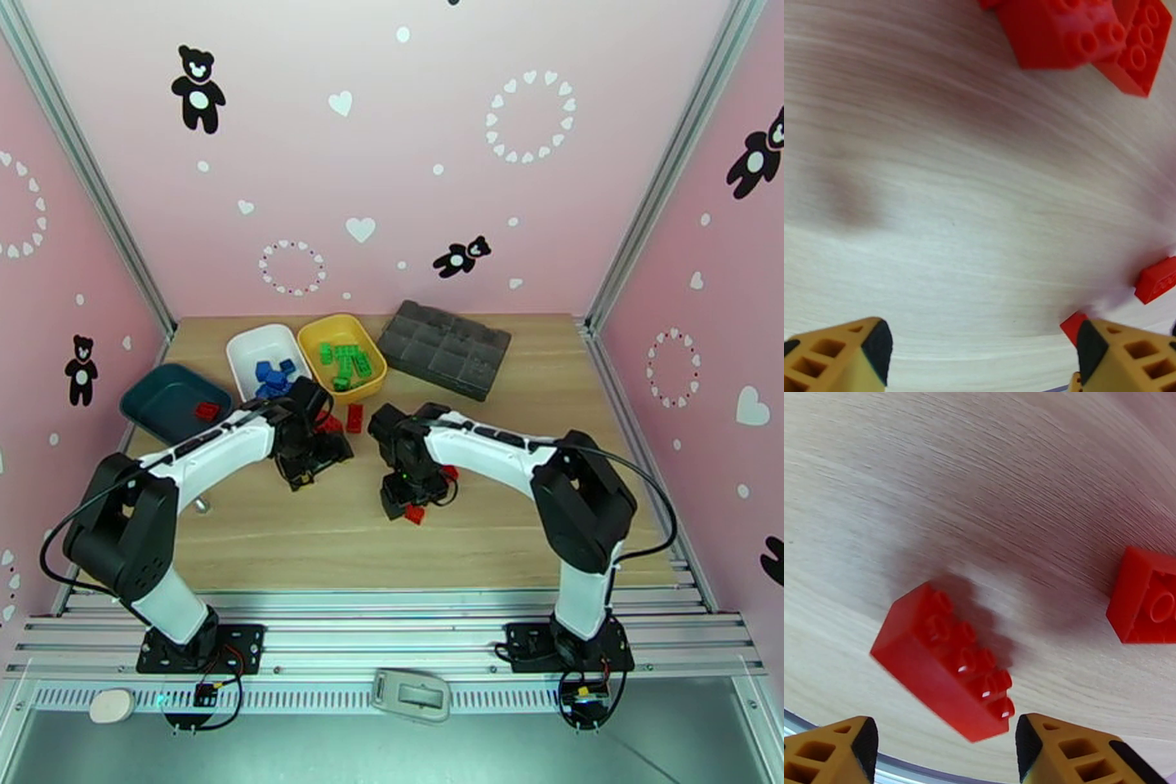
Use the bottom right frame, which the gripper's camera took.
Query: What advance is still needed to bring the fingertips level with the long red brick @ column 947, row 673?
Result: Roughly 0.7 cm
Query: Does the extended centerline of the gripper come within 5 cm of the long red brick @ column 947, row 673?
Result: Yes
